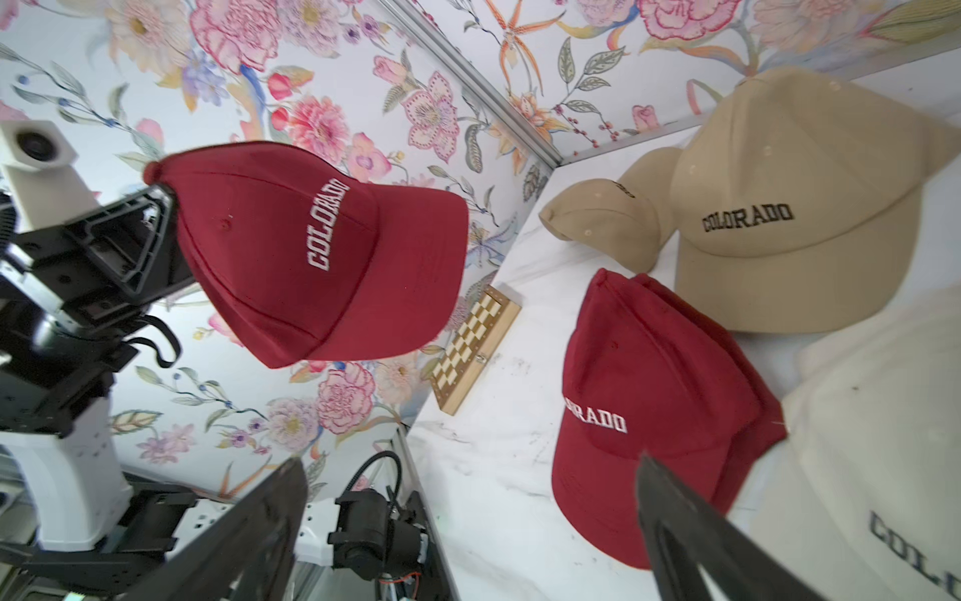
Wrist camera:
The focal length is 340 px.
Query: In the direction the fingers point, how far is the brim at <816, 289> ahead of the jaws (cm)? Leave out the unit.
Result: 18.9
Query: The collapsed tan cap at <615, 216>, left or right of the fingertips, and how much (cm)? Leave out the unit. Use signs: + is left.
Result: -18.6
Query: Find the left/right offset of the brim at <816, 289> relative to the tips of the gripper. Give it in cm. Leave out the unit. Use signs: + is left.
Result: -28.7
Query: What forward distance along the gripper's axis separates the fingertips from the red cap at <658, 391> (cm)? Leave out the unit.
Result: 14.4
